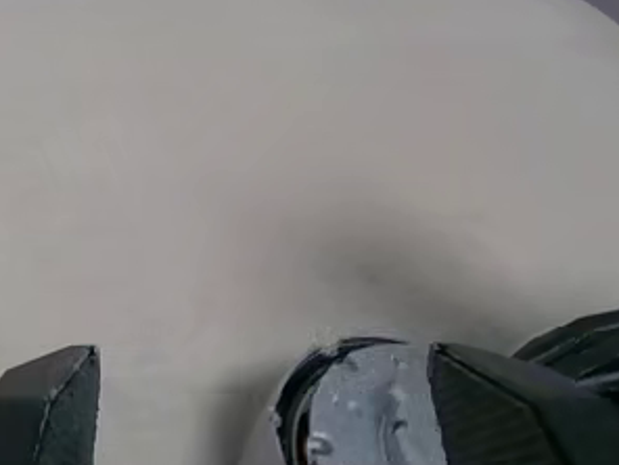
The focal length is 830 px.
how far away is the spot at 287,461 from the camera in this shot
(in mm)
183
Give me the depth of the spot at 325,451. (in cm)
18.4
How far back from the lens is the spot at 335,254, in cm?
30.4
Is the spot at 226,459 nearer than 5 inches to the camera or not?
No
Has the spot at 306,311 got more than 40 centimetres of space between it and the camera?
No
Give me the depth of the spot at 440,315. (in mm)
304
